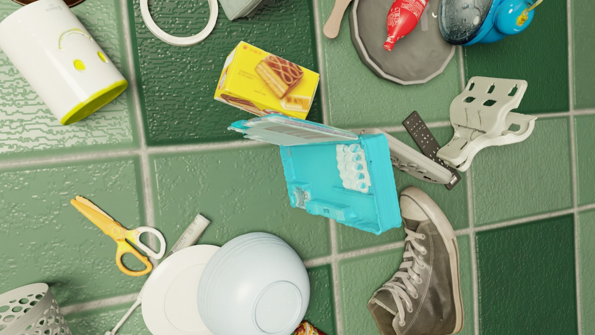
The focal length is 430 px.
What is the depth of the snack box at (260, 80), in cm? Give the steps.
Edges: (222, 68), (312, 102)
Real span across the line of sight ~ 12.0 cm
Apparent span = sqrt((312 - 222)**2 + (102 - 68)**2) = 96 px
Depth = focal length * real span / apparent span = 430 * 12.0 / 96 = 53.8 cm
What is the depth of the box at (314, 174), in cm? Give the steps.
Edges: (228, 128), (390, 159)
Real span across the line of sight ~ 18.6 cm
Apparent span = sqrt((390 - 228)**2 + (159 - 128)**2) = 165 px
Depth = focal length * real span / apparent span = 430 * 18.6 / 165 = 48.5 cm
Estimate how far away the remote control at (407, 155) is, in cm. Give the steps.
Edges: (353, 129), (445, 184)
Real span across the line of sight ~ 15.5 cm
Apparent span = sqrt((445 - 353)**2 + (184 - 129)**2) = 107 px
Depth = focal length * real span / apparent span = 430 * 15.5 / 107 = 62.3 cm
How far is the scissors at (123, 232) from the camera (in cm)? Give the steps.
Edges: (70, 203), (165, 245)
Real span across the line of sight ~ 12.5 cm
Apparent span = sqrt((165 - 70)**2 + (245 - 203)**2) = 104 px
Depth = focal length * real span / apparent span = 430 * 12.5 / 104 = 51.7 cm
